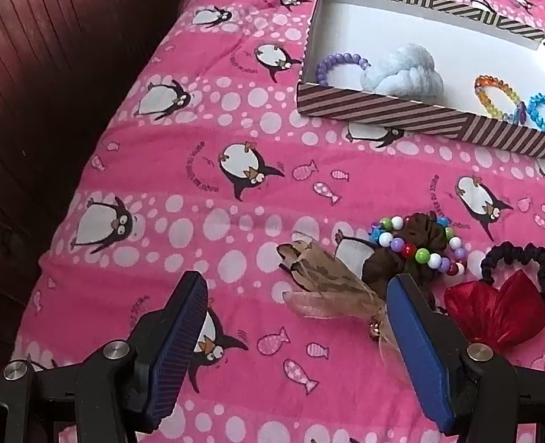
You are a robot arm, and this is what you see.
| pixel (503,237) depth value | 9.6 in. |
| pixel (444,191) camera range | 10.5 in. |
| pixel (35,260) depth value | 14.4 in. |
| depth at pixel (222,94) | 12.4 in. |
